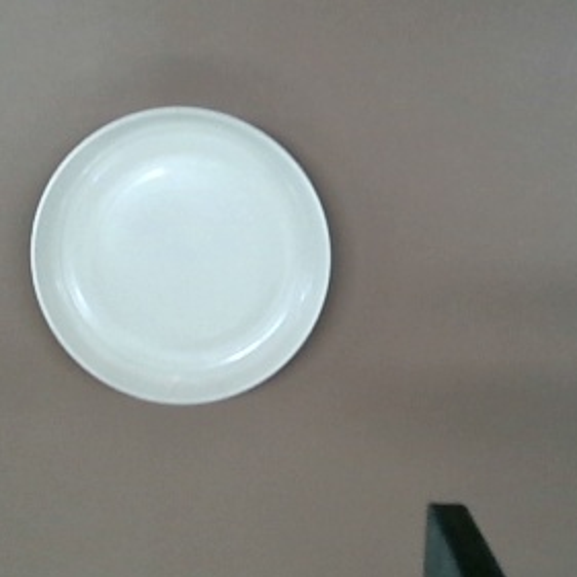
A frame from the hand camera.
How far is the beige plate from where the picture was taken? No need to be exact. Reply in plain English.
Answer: Along the camera's viewing axis, the beige plate is 547mm out.
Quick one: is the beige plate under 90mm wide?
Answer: nope
